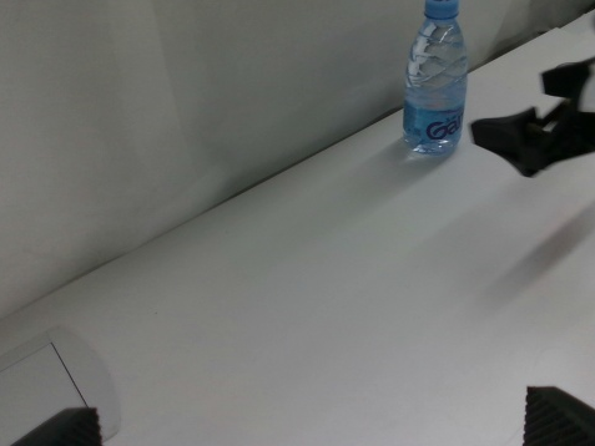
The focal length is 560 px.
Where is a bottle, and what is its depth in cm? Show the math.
Pixel: (438, 55)
Endpoints: (407, 74), (466, 78)
Apparent size = √((466 − 407)² + (78 − 74)²) = 59 px
Real size ≈ 6.0 cm
Distance = focal length × real size / apparent size = 560 × 6.0 / 59 = 56.9 cm
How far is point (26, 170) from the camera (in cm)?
43.4
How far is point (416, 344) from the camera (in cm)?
45.0
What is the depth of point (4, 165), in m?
0.42
